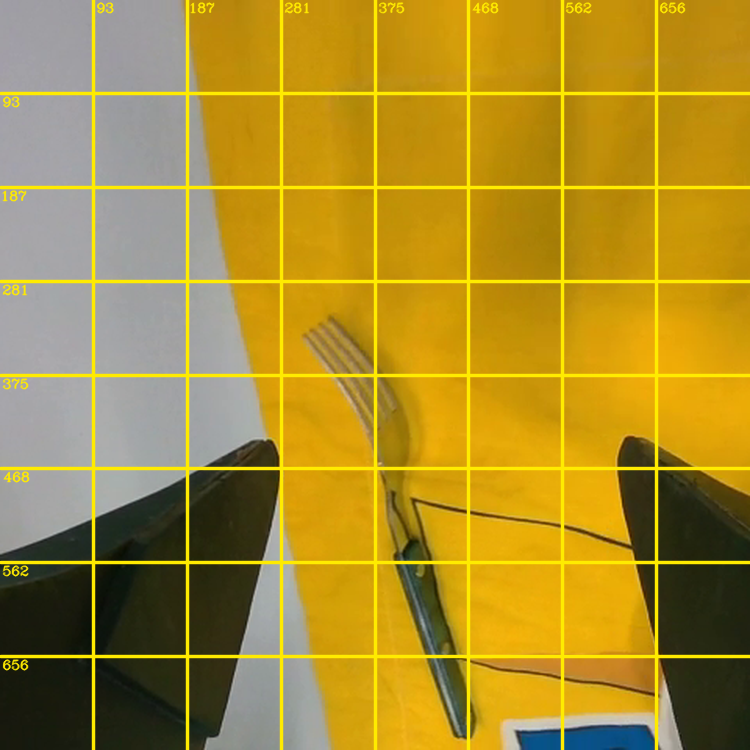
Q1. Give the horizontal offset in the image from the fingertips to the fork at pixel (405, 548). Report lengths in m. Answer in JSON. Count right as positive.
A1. {"right_m": -0.017}

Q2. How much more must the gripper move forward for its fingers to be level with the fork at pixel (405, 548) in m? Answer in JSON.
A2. {"answer_m": 0.027}

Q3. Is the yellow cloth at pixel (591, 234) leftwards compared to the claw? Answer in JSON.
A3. {"answer": false}

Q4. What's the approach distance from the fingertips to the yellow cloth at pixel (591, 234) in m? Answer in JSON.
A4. {"answer_m": 0.077}

